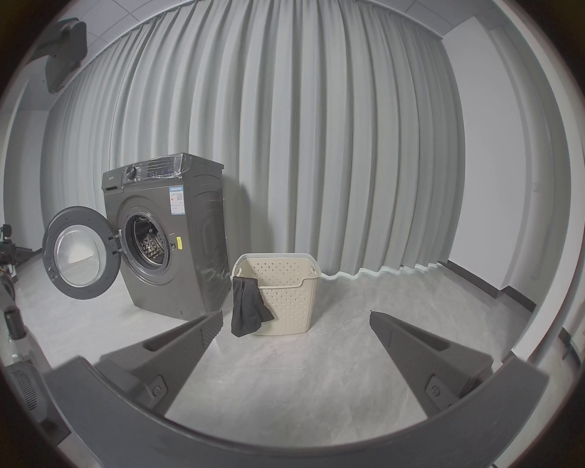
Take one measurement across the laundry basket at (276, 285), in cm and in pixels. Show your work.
Actual size ≈ 42.1 cm
Edges: (276, 253), (276, 335)
Size in pixels = 335 − 253 = 82 px
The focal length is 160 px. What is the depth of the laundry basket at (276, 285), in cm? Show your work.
Depth = focal length × actual size ÷ size in pixels = 160 × 42.1 ÷ 82 = 82.1 cm
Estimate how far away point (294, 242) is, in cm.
121.6
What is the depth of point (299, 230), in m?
1.173
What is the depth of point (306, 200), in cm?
109.3
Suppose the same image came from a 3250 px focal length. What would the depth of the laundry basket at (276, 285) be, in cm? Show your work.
Depth = focal length × actual size ÷ size in pixels = 3250 × 42.1 ÷ 82 = 1668.6 cm
